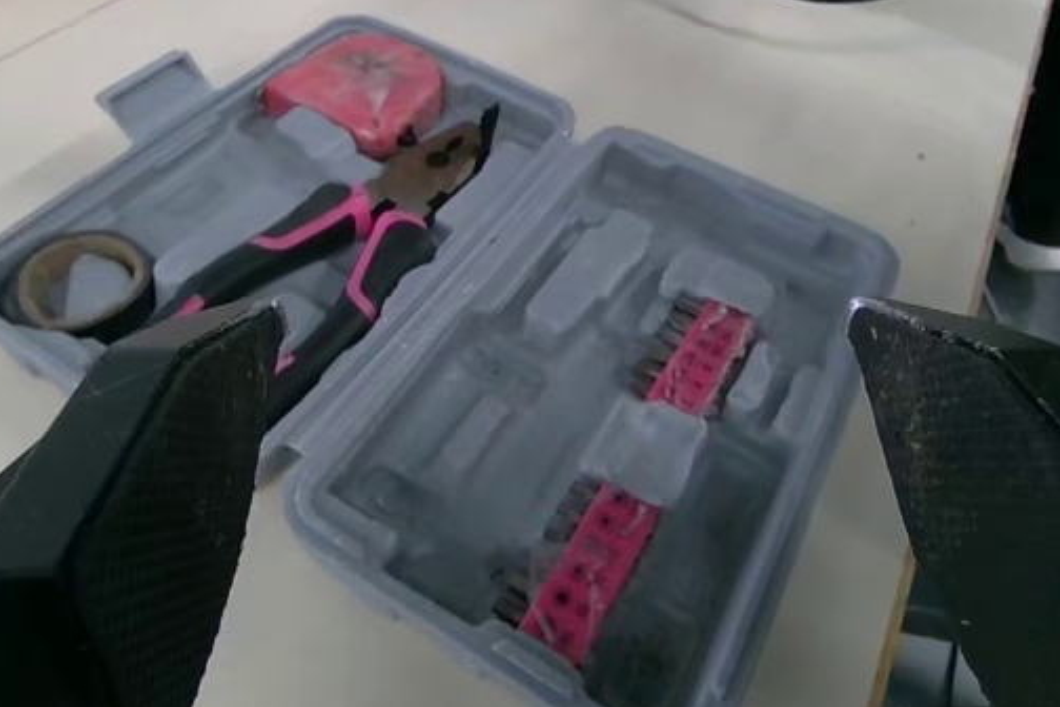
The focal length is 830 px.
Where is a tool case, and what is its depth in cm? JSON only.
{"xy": [432, 453], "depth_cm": 23.2}
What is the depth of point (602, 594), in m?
0.199
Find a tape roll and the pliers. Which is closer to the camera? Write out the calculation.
Tape roll: pixel (24, 304), depth ~ 25.3 cm
Pliers: pixel (385, 211), depth ~ 28.8 cm
Compare the depths: 25.3 < 28.8
Answer: tape roll
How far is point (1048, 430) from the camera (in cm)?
6.6
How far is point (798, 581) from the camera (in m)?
0.214
